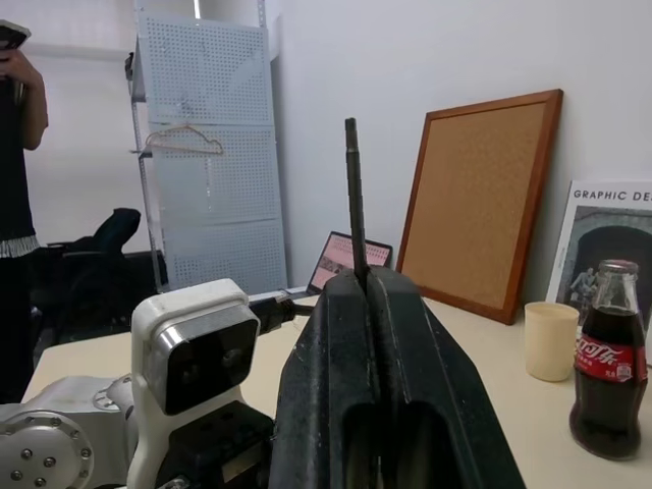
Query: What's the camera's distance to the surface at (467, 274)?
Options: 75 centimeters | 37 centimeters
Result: 75 centimeters
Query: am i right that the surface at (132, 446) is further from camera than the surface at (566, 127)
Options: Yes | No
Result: No
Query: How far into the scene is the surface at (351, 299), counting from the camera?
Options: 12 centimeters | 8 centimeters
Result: 8 centimeters
